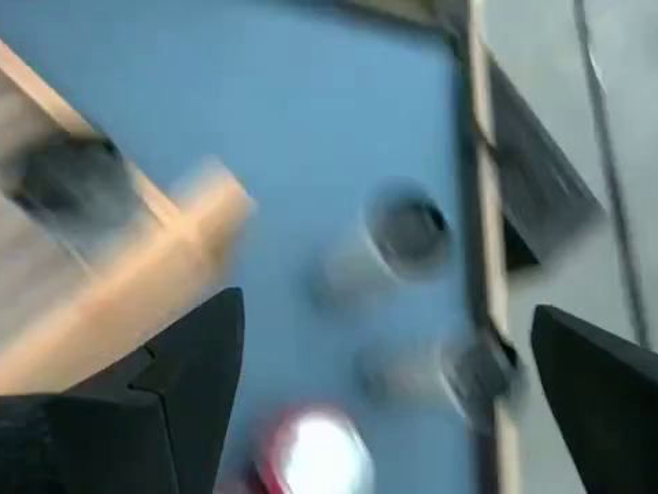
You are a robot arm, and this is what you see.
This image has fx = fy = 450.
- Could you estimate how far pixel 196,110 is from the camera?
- Somewhere near 41.3 centimeters.
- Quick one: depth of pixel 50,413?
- The depth is 3.5 centimeters.
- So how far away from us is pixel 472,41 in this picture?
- Estimated at 51.4 centimeters.
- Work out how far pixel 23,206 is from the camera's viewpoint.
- Close to 21.1 centimeters.
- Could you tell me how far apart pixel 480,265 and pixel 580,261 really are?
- Best guess: 132.9 centimeters.
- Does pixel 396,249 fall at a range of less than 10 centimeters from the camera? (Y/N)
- N
